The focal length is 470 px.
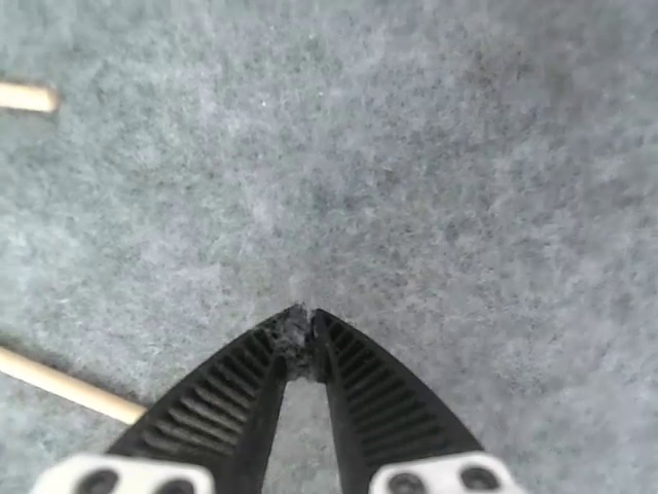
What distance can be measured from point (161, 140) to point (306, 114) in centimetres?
4.0

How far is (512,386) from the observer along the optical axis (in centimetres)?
14.7

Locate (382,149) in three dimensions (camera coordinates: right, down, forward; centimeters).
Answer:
(1.6, -2.6, 12.8)

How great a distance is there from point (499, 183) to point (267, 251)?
68 millimetres

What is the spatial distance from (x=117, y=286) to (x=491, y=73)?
0.119 m

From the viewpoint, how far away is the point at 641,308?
0.463ft

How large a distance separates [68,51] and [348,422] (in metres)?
0.113

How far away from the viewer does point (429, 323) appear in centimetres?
14.1

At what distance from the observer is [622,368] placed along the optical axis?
14.6 cm

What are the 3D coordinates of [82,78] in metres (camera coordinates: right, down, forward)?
(-0.063, -0.043, 0.122)

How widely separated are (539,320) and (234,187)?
0.322 feet

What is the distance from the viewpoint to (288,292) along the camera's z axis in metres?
0.137

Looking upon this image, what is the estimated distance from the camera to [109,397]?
0.142 m

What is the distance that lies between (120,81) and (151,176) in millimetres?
25

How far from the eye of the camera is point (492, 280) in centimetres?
13.8

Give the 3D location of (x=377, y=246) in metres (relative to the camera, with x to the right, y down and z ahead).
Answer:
(0.015, 0.001, 0.134)

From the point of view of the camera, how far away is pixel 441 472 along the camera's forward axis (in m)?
0.074

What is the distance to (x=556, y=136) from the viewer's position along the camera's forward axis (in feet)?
0.419
